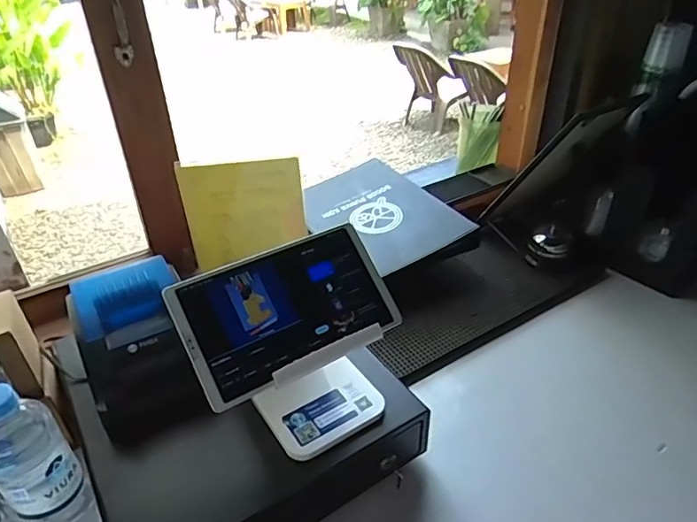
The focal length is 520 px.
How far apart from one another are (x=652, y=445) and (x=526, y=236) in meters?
0.393

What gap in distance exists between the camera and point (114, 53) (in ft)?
2.161

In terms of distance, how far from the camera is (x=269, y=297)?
50.1 cm

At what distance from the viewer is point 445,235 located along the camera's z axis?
0.840 meters

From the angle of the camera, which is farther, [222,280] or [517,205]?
[517,205]

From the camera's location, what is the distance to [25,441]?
43.8cm

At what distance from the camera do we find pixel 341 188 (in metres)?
0.986

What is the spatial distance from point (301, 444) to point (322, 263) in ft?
0.607

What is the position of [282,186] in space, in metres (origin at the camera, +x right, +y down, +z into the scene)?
(-0.083, -0.093, 0.643)

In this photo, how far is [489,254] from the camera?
0.939 metres

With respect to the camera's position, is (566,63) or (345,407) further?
(566,63)

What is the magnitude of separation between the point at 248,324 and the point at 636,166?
0.723 m

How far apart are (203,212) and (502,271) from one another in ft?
1.813

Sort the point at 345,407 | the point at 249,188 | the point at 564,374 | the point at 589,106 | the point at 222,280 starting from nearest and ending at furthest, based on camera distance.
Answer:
1. the point at 222,280
2. the point at 345,407
3. the point at 249,188
4. the point at 564,374
5. the point at 589,106

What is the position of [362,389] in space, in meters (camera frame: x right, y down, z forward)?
(0.016, 0.143, 0.577)

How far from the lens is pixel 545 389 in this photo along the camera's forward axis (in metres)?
0.900

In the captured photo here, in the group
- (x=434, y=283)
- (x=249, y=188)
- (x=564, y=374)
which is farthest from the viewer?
(x=564, y=374)

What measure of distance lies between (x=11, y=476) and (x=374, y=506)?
0.345 metres

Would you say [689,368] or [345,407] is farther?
[689,368]

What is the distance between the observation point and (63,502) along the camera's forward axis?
0.471m

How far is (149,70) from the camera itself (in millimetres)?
690

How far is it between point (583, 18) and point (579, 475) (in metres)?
0.744

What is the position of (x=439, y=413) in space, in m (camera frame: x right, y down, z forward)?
(0.151, 0.254, 0.860)
